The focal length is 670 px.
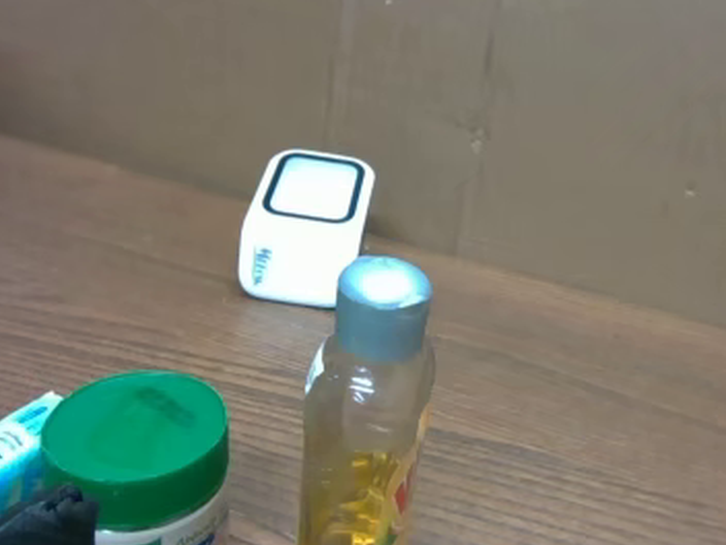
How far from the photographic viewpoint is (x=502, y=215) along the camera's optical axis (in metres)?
0.62

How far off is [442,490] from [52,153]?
0.63 m

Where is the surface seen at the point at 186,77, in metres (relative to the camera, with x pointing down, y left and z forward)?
(-0.201, 0.178, 0.718)

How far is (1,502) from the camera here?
282 millimetres

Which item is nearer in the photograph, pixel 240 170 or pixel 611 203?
pixel 611 203

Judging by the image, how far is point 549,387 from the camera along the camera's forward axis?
46.0cm

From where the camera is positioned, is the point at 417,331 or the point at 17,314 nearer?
the point at 417,331

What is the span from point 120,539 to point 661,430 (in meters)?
0.34

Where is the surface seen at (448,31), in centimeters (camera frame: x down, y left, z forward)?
(-21.2, -7.7, 58.5)

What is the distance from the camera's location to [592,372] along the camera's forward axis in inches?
18.97

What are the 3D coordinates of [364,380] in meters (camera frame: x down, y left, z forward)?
(0.035, -0.001, 0.219)

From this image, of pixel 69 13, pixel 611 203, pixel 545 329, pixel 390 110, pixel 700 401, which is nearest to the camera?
pixel 700 401

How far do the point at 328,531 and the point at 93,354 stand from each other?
0.26 meters

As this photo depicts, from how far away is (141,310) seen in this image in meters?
0.50

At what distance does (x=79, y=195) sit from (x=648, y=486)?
0.58 m

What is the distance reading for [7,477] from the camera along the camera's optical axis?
285 mm

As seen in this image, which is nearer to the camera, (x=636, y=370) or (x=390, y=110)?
(x=636, y=370)

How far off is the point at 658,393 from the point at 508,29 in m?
0.33

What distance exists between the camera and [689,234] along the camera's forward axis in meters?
0.56

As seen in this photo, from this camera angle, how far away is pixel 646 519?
349 millimetres

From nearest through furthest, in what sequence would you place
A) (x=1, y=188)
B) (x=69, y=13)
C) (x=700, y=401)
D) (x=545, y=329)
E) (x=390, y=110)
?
(x=700, y=401) < (x=545, y=329) < (x=390, y=110) < (x=1, y=188) < (x=69, y=13)

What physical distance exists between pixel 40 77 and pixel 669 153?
683 millimetres

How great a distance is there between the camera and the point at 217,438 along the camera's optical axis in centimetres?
26.0
